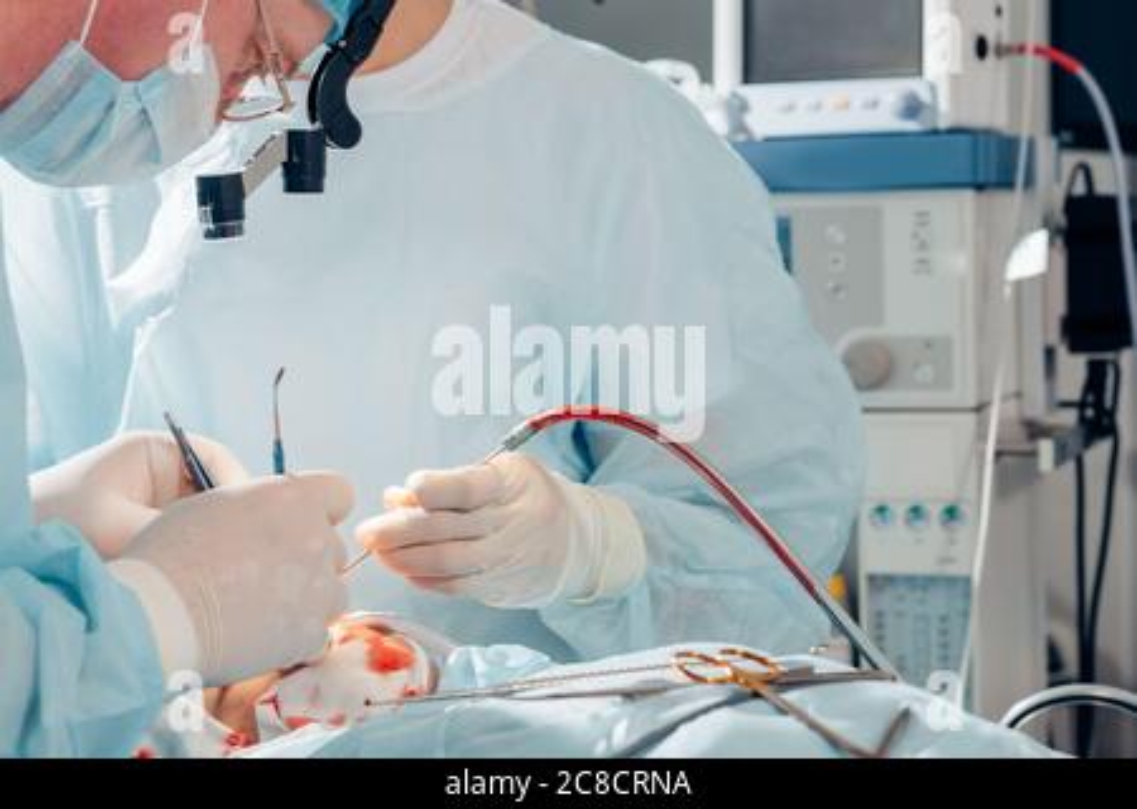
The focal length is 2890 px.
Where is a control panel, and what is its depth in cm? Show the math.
Location: (900, 289)
Edges: (835, 195), (981, 405)
Size in the image = sqrt((981 - 835)^2 + (405 - 195)^2) = 256 px
True size: about 24.4 cm
Distance = focal length * true size / size in the image = 2890 * 24.4 / 256 = 275.5 cm
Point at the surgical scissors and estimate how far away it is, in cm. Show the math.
Location: (769, 691)
Edges: (675, 653), (893, 742)
Size in the image = sqrt((893 - 675)^2 + (742 - 653)^2) = 235 px
True size: about 12.3 cm
Distance = focal length * true size / size in the image = 2890 * 12.3 / 235 = 151.3 cm
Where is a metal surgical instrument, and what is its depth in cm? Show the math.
Location: (190, 458)
Edges: (165, 413), (208, 489)
Size in the image = sqrt((208 - 165)^2 + (489 - 413)^2) = 87 px
True size: about 5.6 cm
Distance = focal length * true size / size in the image = 2890 * 5.6 / 87 = 186.0 cm
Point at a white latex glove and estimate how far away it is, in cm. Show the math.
Location: (509, 537)
Edges: (362, 524), (643, 549)
Size in the image = sqrt((643 - 362)^2 + (549 - 524)^2) = 282 px
True size: about 17.9 cm
Distance = focal length * true size / size in the image = 2890 * 17.9 / 282 = 183.4 cm
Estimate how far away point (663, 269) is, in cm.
199.3
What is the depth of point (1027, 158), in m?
2.86
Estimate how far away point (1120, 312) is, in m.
3.01
